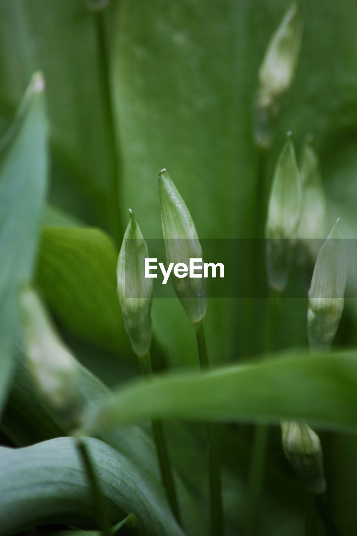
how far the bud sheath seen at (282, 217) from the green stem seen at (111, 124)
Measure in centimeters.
7.0 cm.
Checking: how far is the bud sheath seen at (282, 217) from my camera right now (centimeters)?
16.3 cm.
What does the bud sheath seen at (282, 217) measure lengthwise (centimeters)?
3.0 cm.
